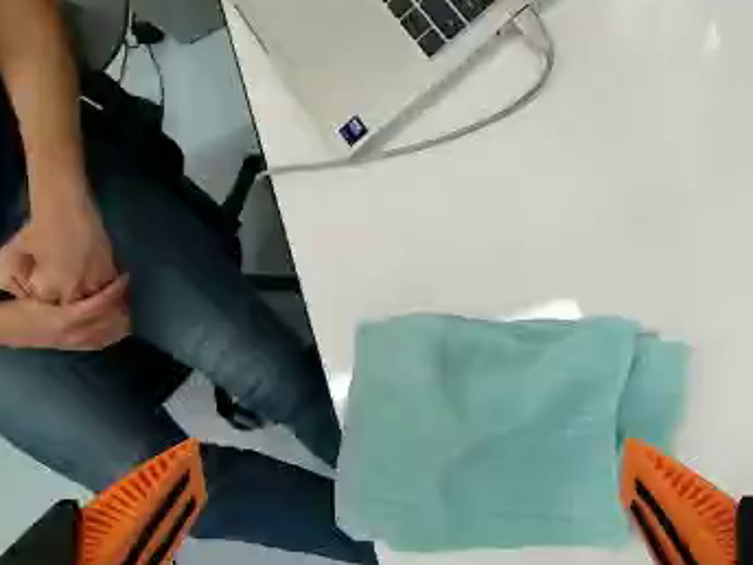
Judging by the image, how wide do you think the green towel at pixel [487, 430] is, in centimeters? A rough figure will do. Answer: 13 cm.
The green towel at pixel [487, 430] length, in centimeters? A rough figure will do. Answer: 19 cm.
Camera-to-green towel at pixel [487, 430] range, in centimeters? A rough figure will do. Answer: 29 cm.
